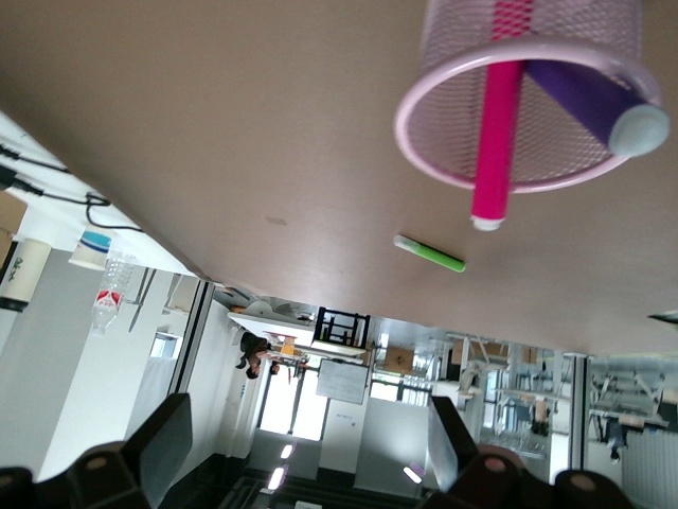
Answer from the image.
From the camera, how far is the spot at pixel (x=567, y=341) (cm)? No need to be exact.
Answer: ~106 cm
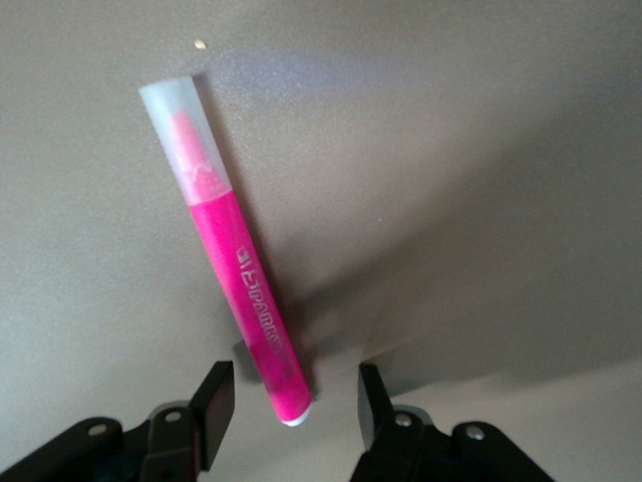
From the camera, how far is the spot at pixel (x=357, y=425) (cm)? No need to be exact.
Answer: ~17 cm
